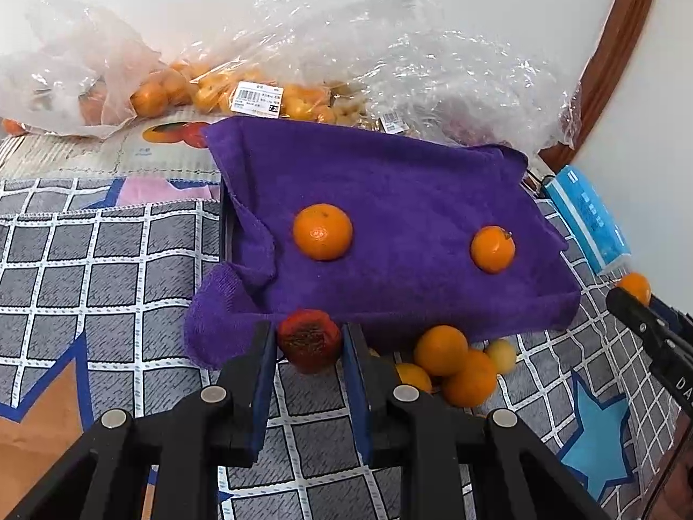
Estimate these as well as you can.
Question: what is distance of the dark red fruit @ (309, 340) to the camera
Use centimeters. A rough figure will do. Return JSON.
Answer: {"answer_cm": 11}

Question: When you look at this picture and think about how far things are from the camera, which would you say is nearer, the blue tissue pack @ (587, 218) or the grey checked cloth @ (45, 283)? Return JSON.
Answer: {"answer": "grey checked cloth"}

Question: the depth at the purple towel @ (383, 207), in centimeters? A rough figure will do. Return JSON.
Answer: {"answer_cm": 29}

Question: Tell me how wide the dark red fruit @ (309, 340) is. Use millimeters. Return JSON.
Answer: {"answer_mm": 22}

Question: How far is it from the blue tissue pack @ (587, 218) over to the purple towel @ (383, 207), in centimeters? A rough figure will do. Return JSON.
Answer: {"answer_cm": 31}

